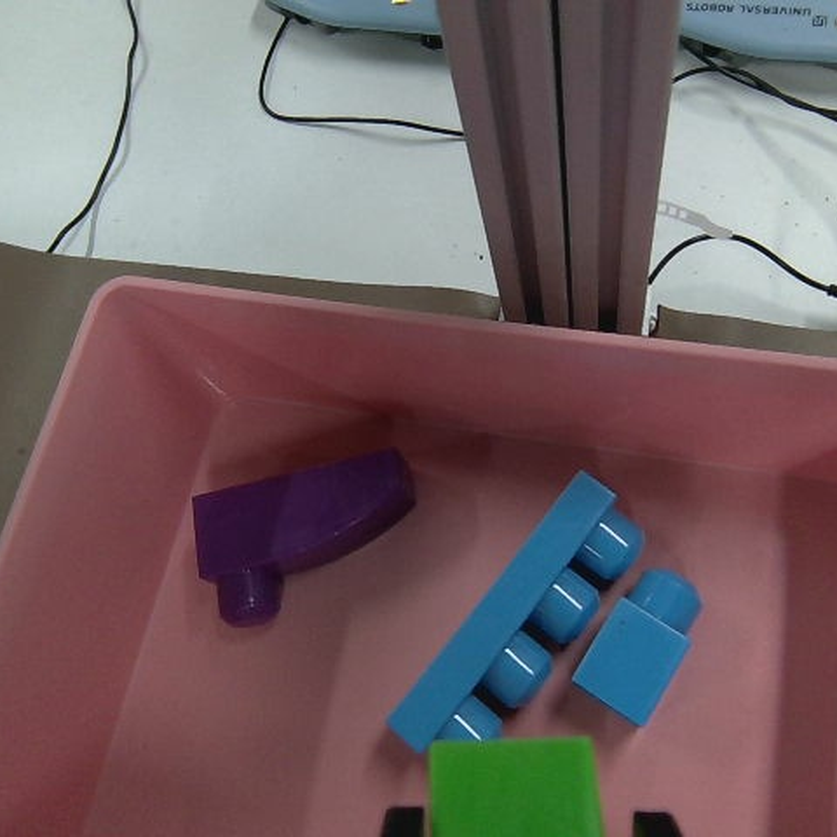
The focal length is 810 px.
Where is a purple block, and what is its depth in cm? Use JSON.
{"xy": [264, 530], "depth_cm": 34.8}
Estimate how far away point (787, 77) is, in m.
0.550
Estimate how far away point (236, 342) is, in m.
0.350
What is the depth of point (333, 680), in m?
0.353
